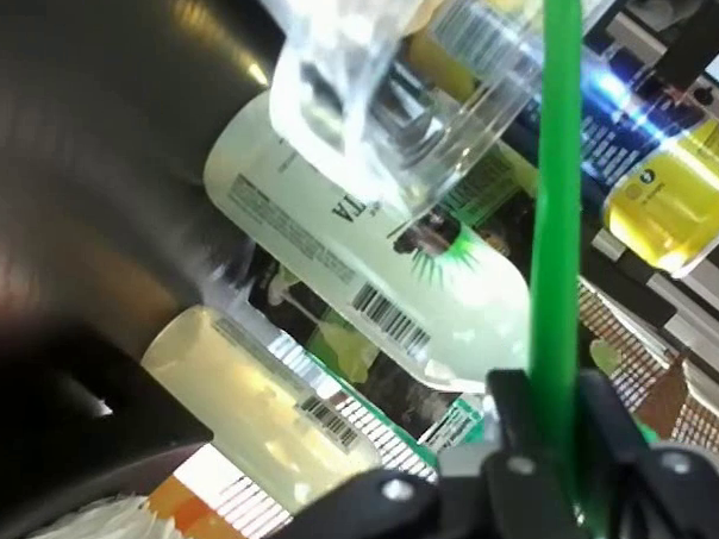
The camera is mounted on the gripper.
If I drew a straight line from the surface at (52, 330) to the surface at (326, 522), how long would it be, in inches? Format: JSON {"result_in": 7.1}
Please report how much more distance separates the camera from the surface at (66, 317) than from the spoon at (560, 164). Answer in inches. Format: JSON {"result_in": 4.6}
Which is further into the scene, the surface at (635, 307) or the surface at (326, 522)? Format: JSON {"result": "surface at (635, 307)"}
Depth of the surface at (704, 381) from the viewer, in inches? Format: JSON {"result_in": 81.2}
